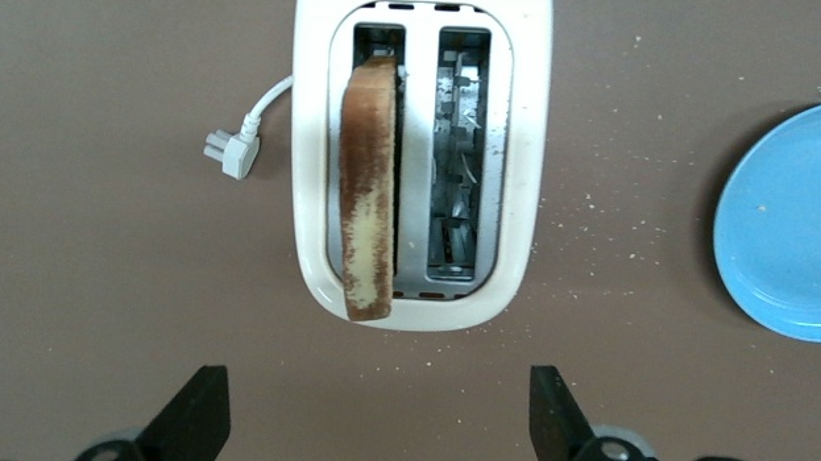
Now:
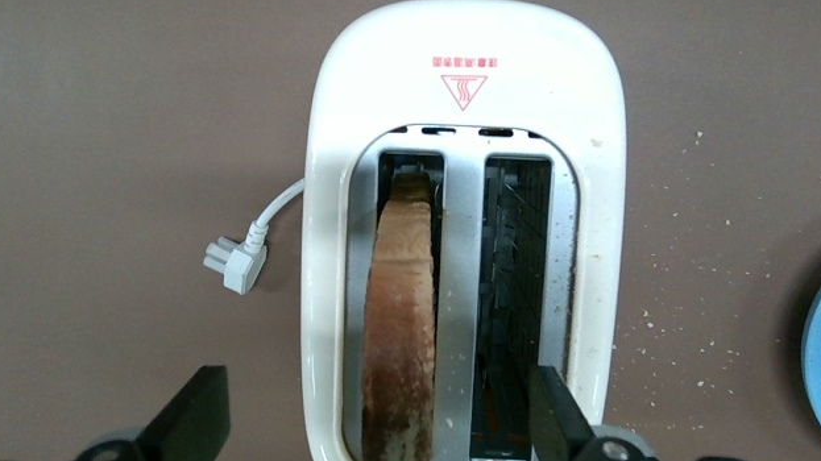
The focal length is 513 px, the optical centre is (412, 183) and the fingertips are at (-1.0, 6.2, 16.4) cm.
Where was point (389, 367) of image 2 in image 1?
[358, 149]
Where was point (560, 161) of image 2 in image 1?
[499, 32]
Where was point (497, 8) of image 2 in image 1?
out of view
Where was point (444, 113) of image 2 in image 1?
out of view
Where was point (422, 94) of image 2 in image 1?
out of view
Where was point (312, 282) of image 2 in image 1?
[301, 131]
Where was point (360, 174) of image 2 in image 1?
[338, 42]
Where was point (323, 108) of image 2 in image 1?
out of view
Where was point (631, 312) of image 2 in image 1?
[576, 196]
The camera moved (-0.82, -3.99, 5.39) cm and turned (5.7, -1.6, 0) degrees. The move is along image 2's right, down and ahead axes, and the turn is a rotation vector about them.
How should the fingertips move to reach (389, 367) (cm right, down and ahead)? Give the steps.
Match in image 1: (358, 149)
Lens distortion: small
Without the rotation = (358, 149) rotated by (-5.7, 1.6, 0) degrees = (373, 200)
Disparity in y = 200 - 367 = -167 px
Pixels from centre = 200 - 183 = 17 px
Depth = (focal length × move down - pixels from centre × move ahead) / disparity = (513 × (-3.99) - 17 × 5.39) / (-167) = (-2046.87 - 91.63) / (-167) = -2138.5 / (-167) = 12.8 cm
Right of the camera = (x - centre x) × depth / focal length = (389 - 412) × 12.8 / 513 = -0.6 cm
Down from the camera = (y - centre y) × depth / focal length = (367 - 183) × 12.8 / 513 = 4.6 cm
From the fingertips = (right, down, depth) - fingertips = (-0.6, 4.6, 12.8) - (-1.0, 6.2, 16.4) = (0.4, -1.6, -3.6) cm
Between the fingers? no
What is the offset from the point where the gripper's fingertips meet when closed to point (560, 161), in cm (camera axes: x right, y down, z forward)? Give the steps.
Match in image 1: (499, 32)
Lens distortion: small
Without the rotation = (499, 32) rotated by (-5.7, 1.6, 0) degrees = (512, 85)
Disparity in y = 85 - 161 = -76 px
Pixels from centre = 85 - 183 = -98 px
Depth = (focal length × move down - pixels from centre × move ahead) / disparity = (513 × (-3.99) - (-98) × 5.39) / (-76) = (-2046.87 - (-528.22)) / (-76) = -1518.65 / (-76) = 20.0 cm
Right of the camera = (x - centre x) × depth / focal length = (560 - 412) × 20.0 / 513 = 5.8 cm
Down from the camera = (y - centre y) × depth / focal length = (161 - 183) × 20.0 / 513 = -0.9 cm
From the fingertips = (right, down, depth) - fingertips = (5.8, -0.9, 20.0) - (-1.0, 6.2, 16.4) = (6.8, -7.1, 3.6) cm
Between the fingers? no
